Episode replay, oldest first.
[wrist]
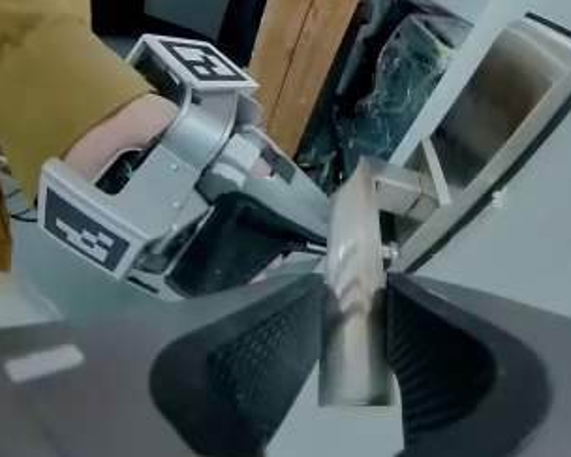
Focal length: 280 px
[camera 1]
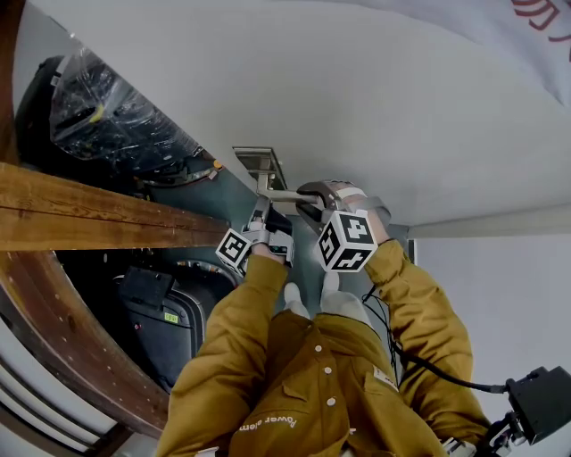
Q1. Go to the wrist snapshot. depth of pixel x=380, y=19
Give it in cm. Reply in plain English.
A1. 111.7 cm from the camera.

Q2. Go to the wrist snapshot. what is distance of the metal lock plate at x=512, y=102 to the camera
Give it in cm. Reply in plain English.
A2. I'd estimate 10.0 cm.

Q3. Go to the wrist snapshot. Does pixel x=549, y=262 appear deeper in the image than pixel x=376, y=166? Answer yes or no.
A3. no

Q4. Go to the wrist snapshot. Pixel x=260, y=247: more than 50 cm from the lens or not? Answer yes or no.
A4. no

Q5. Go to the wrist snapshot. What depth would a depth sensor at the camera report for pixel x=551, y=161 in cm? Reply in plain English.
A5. 8.3 cm or so.

